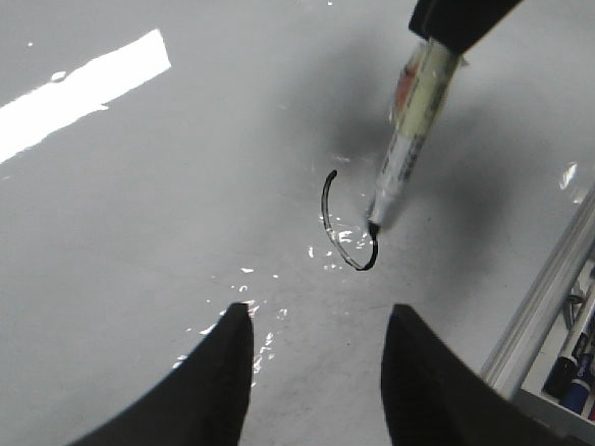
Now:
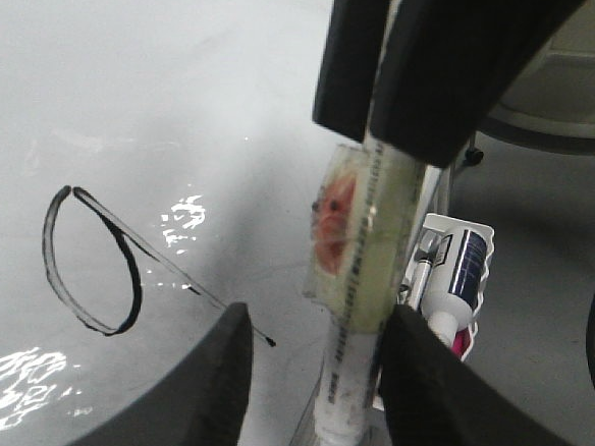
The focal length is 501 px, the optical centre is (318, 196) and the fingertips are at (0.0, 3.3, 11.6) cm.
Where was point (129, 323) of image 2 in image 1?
[370, 265]
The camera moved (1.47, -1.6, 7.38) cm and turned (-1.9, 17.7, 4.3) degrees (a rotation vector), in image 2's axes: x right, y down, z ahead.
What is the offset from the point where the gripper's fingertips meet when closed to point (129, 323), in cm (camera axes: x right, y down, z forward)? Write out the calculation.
In image 1: (370, 265)
Lens distortion: small
Corrected for the turn = (370, 265) rotated by (1.9, -17.7, -4.3) degrees = (218, 251)
Disparity in x = 218 − 129 = 89 px
Pixels from centre = 218 − 318 = -100 px
Depth = (focal length × move right − pixels from centre × move ahead) ÷ disparity = (501 × 1.47 − (-100) × 7.38) ÷ 89 = (736.47 − (-738)) ÷ 89 = 1474.47 ÷ 89 = 16.6 cm
Right of the camera = (x − centre x) × depth ÷ focal length = (129 − 318) × 16.6 ÷ 501 = -6.3 cm
Down from the camera = (y − centre y) × depth ÷ focal length = (323 − 196) × 16.6 ÷ 501 = 4.2 cm
From the fingertips = (right, down, depth) − fingertips = (-6.3, 4.2, 16.6) − (0.0, 3.3, 11.6) = (-6.3, 0.9, 5.0) cm
Between the fingers? no
